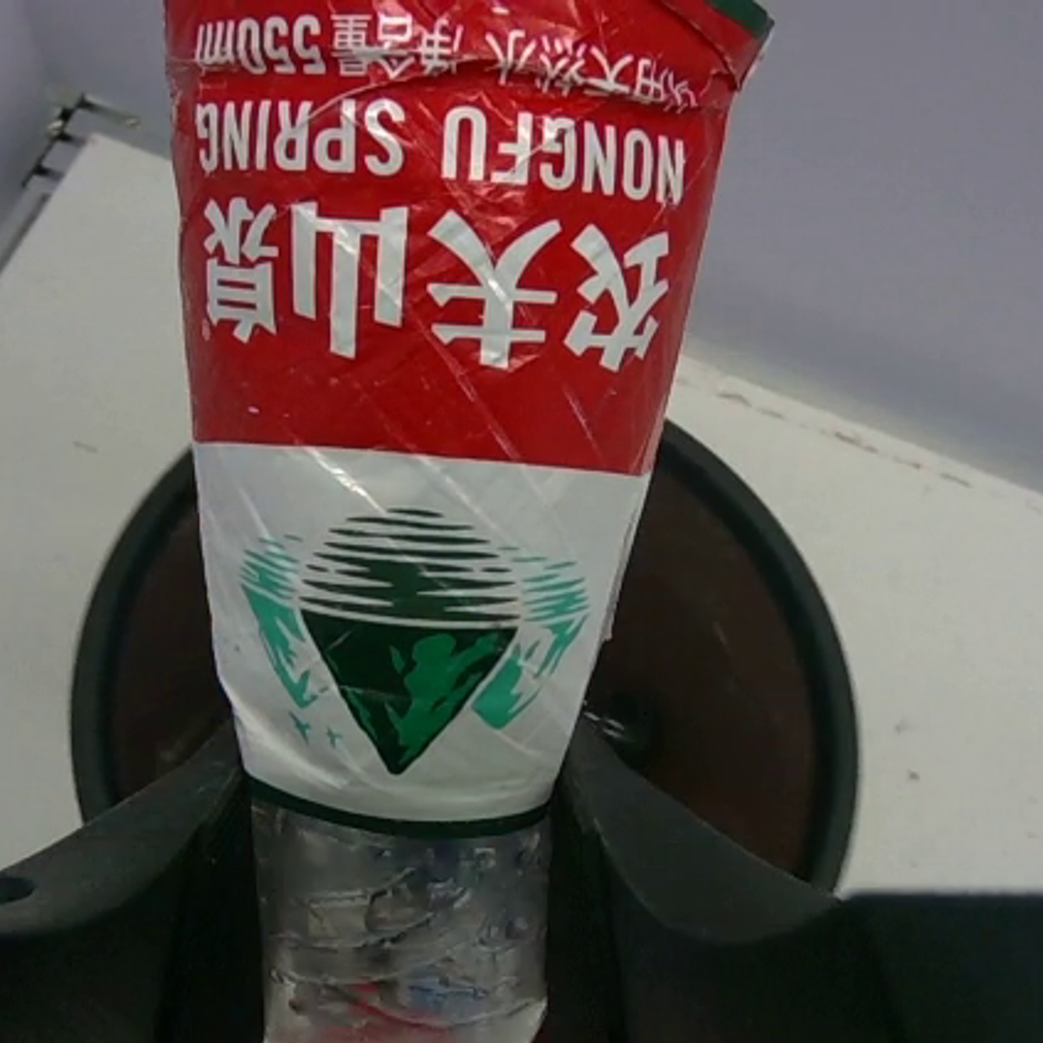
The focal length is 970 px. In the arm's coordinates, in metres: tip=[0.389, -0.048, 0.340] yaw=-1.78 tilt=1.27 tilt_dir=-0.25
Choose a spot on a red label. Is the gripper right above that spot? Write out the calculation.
Red label: pixel (427, 371)
Where the gripper would land: (408, 758)
Gap right in the picture ~ -0.007 m
Gap up in the picture ~ 0.014 m
Picture right, in the arm's axes = (cos(yaw), sin(yaw)) = (cos(-1.78), sin(-1.78)) = (-0.208, -0.978)
Picture up, in the arm's axes = (-sin(yaw), cos(yaw)) = (0.978, -0.208)
Move = gap right * picture right + gap up * picture up = -0.007 * (-0.208, -0.978) + 0.014 * (0.978, -0.208) = (0.015, 0.004) m
Target = tip + move = (0.389, -0.048) + (0.015, 0.004) = (0.404, -0.044) m
Distance to move = sqrt(0.015**2 + 0.004**2) = 0.016 m
Lined up (within 0.02 m)? 0.016 < 0.02, so yes
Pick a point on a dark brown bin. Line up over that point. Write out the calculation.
Dark brown bin: pixel (743, 716)
Where the gripper would land: (408, 758)
Gap right in the picture ~ 0.109 m
Gap up in the picture ~ 0.046 m
Picture right, in the arm's axes = (cos(yaw), sin(yaw)) = (cos(-1.78), sin(-1.78)) = (-0.208, -0.978)
Picture up, in the arm's axes = (-sin(yaw), cos(yaw)) = (0.978, -0.208)
Move = gap right * picture right + gap up * picture up = 0.109 * (-0.208, -0.978) + 0.046 * (0.978, -0.208) = (0.022, -0.116) m
Target = tip + move = (0.389, -0.048) + (0.022, -0.116) = (0.411, -0.164) m
Distance to move = sqrt(0.022**2 + (-0.116)**2) = 0.118 m
Lined up already (within 0.02 m)? 0.118 >= 0.02, so no
